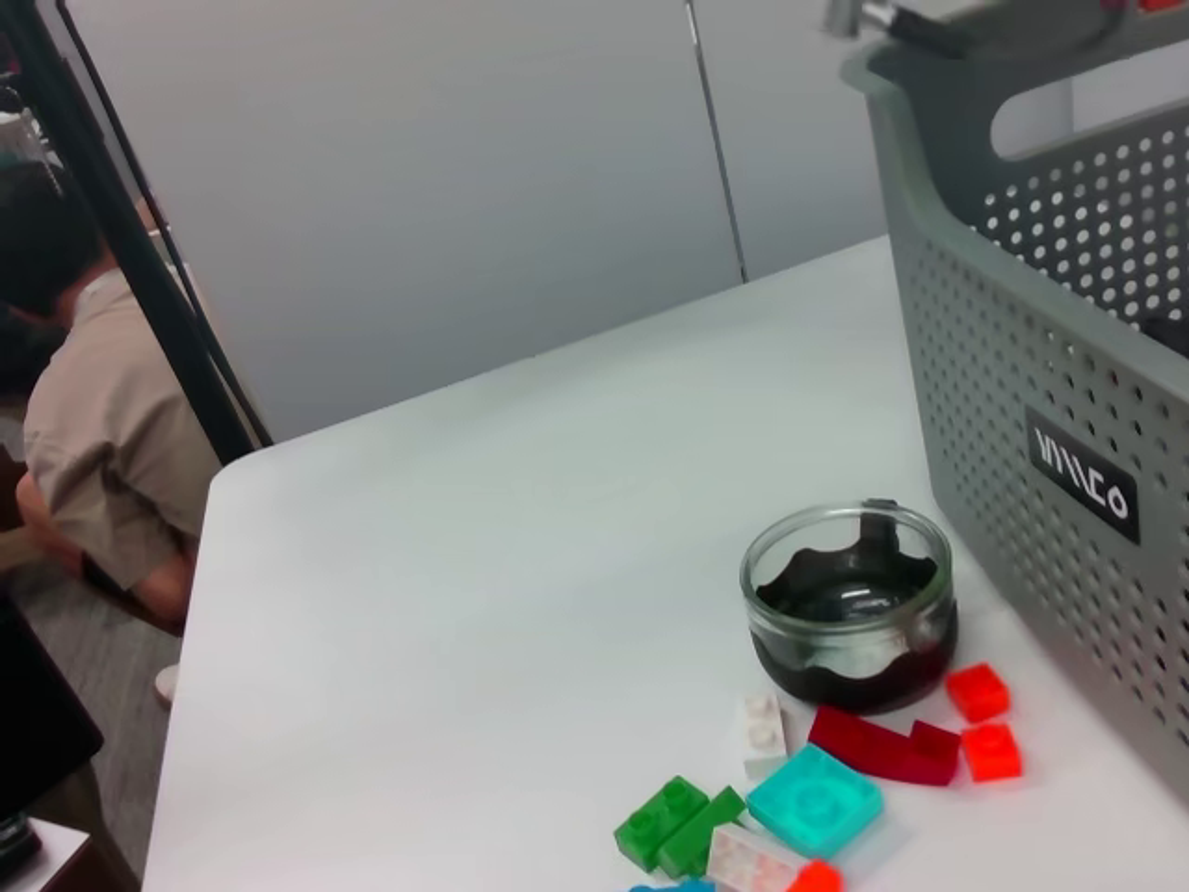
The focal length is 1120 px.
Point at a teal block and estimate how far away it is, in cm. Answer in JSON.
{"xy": [816, 805], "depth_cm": 36.7}
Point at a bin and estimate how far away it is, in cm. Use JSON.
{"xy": [1059, 316], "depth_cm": 29.0}
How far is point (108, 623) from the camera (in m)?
2.037
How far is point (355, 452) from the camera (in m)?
0.683
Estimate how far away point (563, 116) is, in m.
0.760
